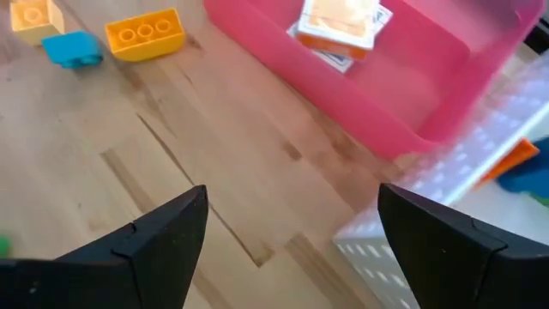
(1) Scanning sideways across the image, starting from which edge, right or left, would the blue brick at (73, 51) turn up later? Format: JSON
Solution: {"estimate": "right"}
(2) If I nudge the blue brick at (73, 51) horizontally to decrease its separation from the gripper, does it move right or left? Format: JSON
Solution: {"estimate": "right"}
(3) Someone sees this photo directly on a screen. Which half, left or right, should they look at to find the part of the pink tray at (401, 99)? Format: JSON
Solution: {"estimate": "right"}
